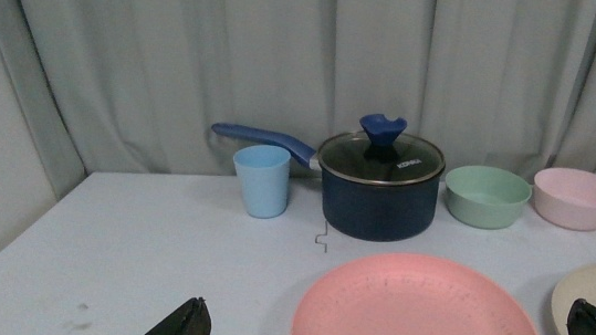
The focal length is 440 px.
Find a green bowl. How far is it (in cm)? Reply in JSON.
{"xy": [483, 186], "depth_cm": 67.3}
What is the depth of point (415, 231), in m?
0.589
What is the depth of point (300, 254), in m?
0.558
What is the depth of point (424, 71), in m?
0.604
